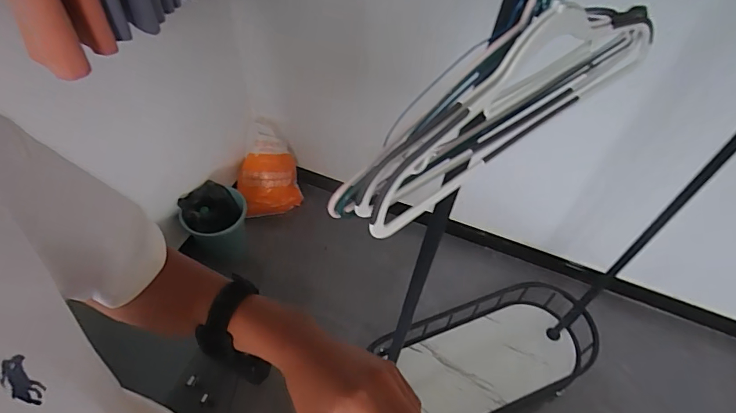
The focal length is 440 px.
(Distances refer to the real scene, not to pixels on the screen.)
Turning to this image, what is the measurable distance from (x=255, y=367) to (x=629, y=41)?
53.7 centimetres

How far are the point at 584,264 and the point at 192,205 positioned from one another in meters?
1.396

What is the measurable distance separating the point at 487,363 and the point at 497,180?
1.972ft

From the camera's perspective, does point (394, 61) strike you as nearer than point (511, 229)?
Yes

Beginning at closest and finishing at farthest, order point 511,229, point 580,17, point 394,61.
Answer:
point 580,17
point 394,61
point 511,229

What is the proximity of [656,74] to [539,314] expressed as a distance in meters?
0.842

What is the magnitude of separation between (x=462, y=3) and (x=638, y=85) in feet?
1.714

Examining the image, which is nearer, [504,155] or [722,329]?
[504,155]

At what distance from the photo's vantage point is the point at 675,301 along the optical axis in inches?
63.69

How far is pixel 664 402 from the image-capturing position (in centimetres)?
166.0

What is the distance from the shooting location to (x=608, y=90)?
1.092 metres

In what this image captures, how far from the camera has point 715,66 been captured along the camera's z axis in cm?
98.9

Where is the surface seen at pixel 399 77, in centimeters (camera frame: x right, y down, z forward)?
(10.8, -44.1, 151.5)

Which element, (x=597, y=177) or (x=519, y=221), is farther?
(x=519, y=221)

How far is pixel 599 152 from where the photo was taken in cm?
127.2

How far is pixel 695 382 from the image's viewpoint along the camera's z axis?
1.630 metres

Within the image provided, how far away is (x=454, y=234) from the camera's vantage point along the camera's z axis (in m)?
1.798

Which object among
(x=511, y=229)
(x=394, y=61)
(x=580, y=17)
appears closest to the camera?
(x=580, y=17)

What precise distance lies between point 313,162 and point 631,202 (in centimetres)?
115.2

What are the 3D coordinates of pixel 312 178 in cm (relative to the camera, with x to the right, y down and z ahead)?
(-24.3, -11.9, 191.0)

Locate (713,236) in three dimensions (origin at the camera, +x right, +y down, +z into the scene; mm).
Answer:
(1124, 97, 1495)

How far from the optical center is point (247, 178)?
5.829 feet

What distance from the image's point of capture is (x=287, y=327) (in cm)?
38.0
